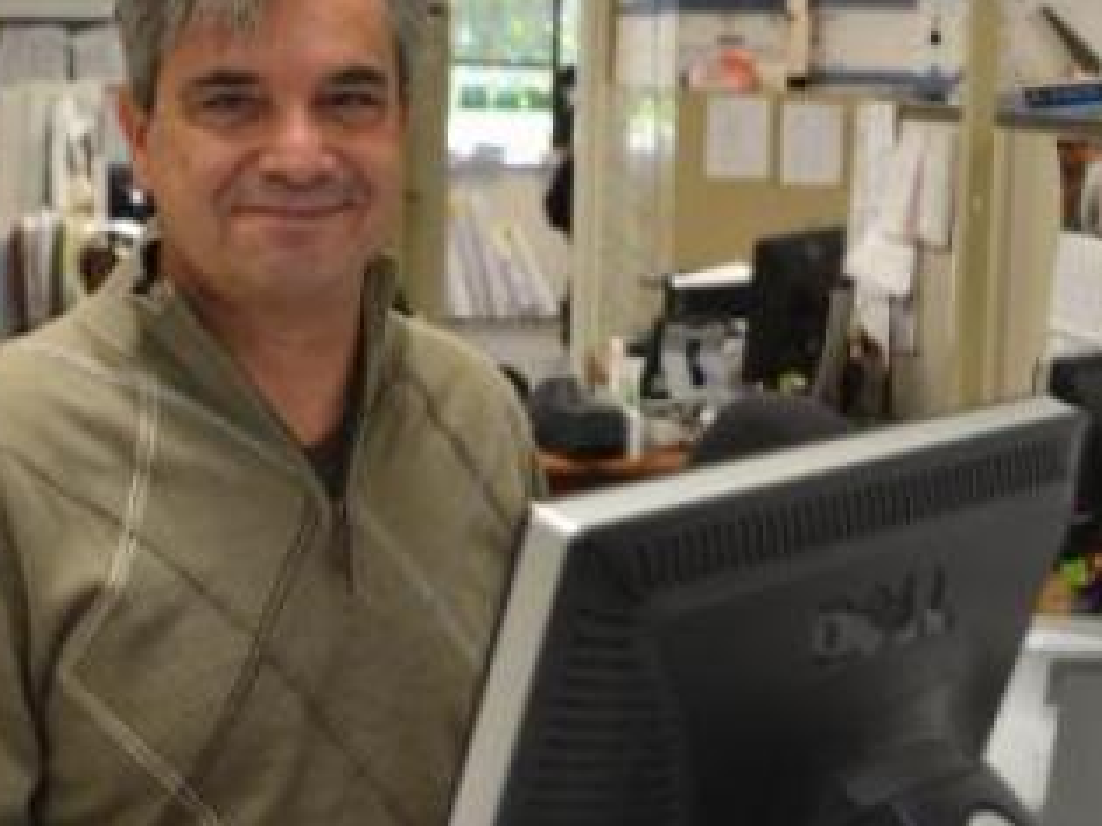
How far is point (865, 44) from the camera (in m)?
6.01
